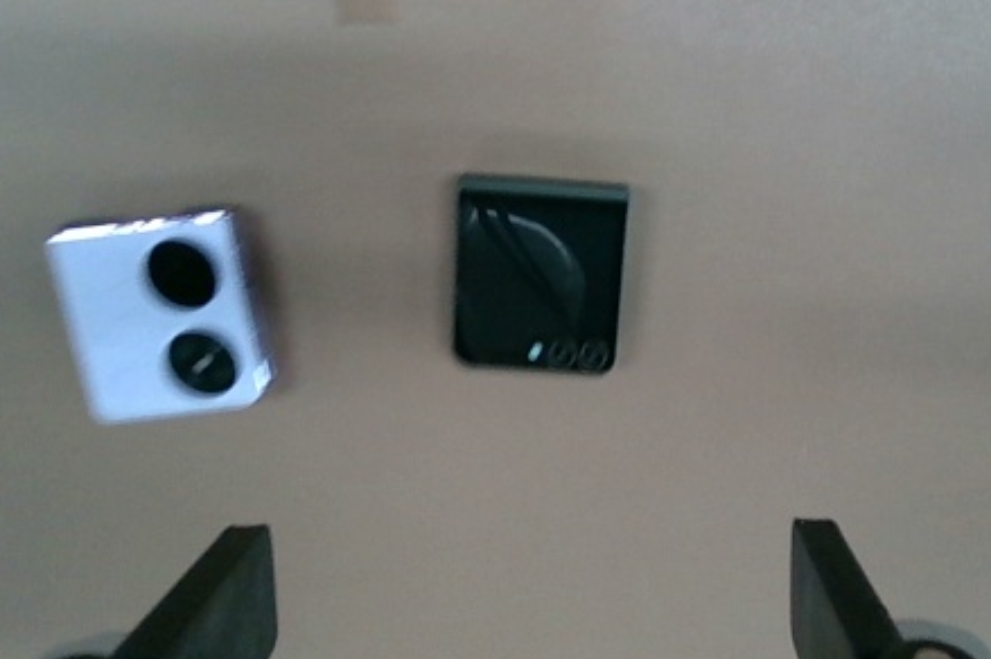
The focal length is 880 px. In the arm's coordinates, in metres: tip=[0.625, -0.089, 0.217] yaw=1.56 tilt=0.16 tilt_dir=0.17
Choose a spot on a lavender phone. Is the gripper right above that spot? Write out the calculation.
Lavender phone: pixel (163, 312)
Spot straight below the gripper: (552, 234)
Gap right in the image ≈ -0.165 m
Gap up in the image ≈ -0.030 m
Image right, in the arm's axes = (cos(yaw), sin(yaw)) = (cos(1.56), sin(1.56)) = (0.011, 1.000)
Image up, in the arm's axes = (-sin(yaw), cos(yaw)) = (-1.000, 0.011)
Move = gap right × image right + gap up × image up = -0.165 × (0.011, 1.000) + (-0.030) × (-1.000, 0.011) = (0.028, -0.165) m
New position = tip + move = (0.625, -0.089) + (0.028, -0.165) = (0.653, -0.254) m
Length of the move = √(0.028² + (-0.165)²) = 0.167 m
Lined up (within 0.02 m)? 0.167 ≥ 0.02, so no
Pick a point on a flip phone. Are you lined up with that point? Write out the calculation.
Flip phone: pixel (542, 274)
Spot straight below the gripper: (552, 234)
Gap right in the image ≈ -0.005 m
Gap up in the image ≈ -0.018 m
Image right, in the arm's axes = (cos(yaw), sin(yaw)) = (cos(1.56), sin(1.56)) = (0.011, 1.000)
Image up, in the arm's axes = (-sin(yaw), cos(yaw)) = (-1.000, 0.011)
Move = gap right × image right + gap up × image up = -0.005 × (0.011, 1.000) + (-0.018) × (-1.000, 0.011) = (0.018, -0.005) m
New position = tip + move = (0.625, -0.089) + (0.018, -0.005) = (0.643, -0.094) m
Length of the move = √(0.018² + (-0.005)²) = 0.019 m
Lined up (within 0.02 m)? 0.019 < 0.02, so yes
